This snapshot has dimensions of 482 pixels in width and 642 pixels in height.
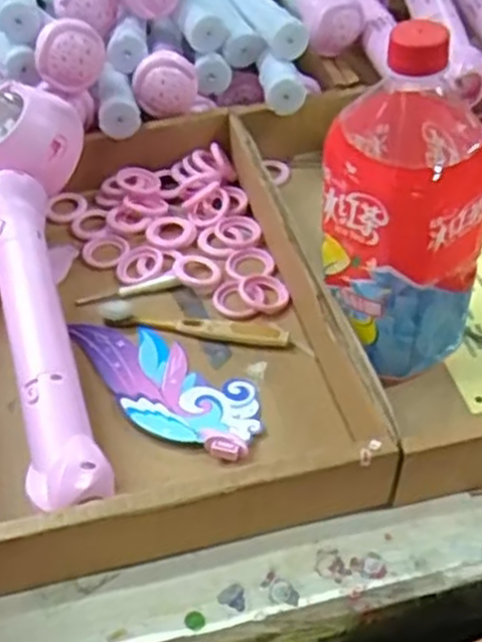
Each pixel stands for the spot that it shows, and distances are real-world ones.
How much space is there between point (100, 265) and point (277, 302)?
0.147 m

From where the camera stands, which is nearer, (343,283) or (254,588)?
(254,588)

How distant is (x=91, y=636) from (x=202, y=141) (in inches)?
16.91

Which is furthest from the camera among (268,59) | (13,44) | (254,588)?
(268,59)

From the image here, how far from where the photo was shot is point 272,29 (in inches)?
26.63

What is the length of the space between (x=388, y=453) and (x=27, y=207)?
11.67 inches

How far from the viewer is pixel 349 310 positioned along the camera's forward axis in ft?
1.661

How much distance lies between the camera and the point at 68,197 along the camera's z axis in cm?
66.8

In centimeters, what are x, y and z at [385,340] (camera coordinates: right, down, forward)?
(9.0, 1.2, 49.0)

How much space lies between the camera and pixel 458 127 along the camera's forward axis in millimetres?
462

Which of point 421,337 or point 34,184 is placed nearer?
point 421,337

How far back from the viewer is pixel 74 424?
442 millimetres

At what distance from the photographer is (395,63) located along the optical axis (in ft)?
1.296

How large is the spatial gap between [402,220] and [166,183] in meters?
0.304

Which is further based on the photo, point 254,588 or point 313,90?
point 313,90

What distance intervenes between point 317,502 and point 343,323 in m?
0.114

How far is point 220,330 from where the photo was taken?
545 mm

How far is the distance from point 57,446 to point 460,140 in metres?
0.292

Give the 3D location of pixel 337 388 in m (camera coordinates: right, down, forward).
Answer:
(0.063, 0.045, 0.514)

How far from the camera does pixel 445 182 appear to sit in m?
0.416

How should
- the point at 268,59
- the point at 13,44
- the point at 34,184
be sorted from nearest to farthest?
the point at 34,184
the point at 13,44
the point at 268,59

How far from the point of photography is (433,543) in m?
0.446

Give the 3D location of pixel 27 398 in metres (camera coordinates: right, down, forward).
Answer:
(-0.126, 0.046, 0.454)
